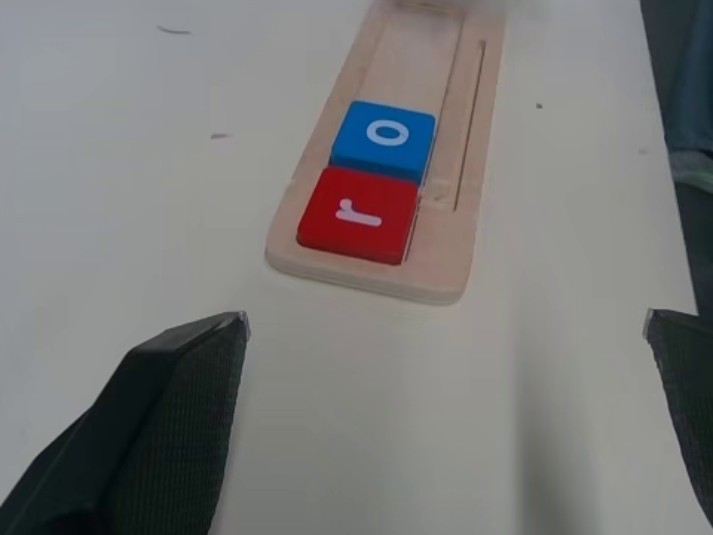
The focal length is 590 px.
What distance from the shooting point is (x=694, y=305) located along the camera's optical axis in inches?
7.08

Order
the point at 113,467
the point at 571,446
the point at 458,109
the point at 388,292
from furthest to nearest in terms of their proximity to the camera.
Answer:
1. the point at 458,109
2. the point at 388,292
3. the point at 571,446
4. the point at 113,467

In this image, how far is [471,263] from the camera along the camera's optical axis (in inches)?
7.20

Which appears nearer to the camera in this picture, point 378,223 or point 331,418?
point 331,418

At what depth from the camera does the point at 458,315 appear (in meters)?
0.175

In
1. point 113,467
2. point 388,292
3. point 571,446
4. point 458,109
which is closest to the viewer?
point 113,467

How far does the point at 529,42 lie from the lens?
27.6 cm

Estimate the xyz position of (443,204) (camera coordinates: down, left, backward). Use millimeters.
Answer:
(-21, -29, -198)

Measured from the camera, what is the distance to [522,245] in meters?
0.194

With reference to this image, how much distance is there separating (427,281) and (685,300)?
0.085 m

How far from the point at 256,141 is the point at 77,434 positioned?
0.165m

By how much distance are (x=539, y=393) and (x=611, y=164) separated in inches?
4.37

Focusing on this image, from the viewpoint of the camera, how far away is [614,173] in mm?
220

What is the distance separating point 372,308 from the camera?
175 millimetres

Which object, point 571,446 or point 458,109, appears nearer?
point 571,446

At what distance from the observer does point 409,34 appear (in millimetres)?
268

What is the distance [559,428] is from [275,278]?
0.302 ft

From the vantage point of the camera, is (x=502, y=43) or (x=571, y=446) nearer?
(x=571, y=446)

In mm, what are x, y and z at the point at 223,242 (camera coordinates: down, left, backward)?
(-8, 41, -188)

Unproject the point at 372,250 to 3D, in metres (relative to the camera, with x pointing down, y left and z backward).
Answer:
(-0.005, -0.005, -0.178)

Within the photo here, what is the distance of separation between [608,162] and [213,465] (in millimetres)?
196

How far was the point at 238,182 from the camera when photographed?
0.205 metres
